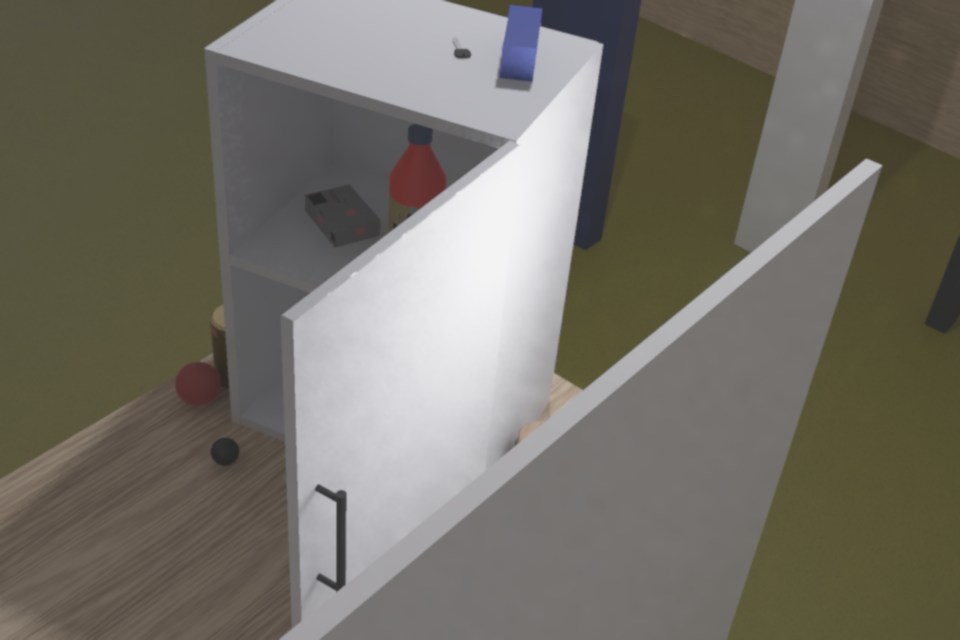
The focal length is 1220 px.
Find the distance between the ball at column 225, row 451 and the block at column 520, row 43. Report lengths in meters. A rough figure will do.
0.7
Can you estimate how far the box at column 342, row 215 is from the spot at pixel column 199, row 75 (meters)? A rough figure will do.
2.9
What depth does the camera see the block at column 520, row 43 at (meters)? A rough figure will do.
1.4
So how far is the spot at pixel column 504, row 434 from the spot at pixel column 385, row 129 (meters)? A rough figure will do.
0.5
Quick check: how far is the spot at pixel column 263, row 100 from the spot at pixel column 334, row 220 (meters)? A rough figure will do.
0.2
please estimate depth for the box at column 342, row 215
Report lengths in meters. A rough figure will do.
1.6
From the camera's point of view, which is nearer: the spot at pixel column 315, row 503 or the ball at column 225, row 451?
spot at pixel column 315, row 503
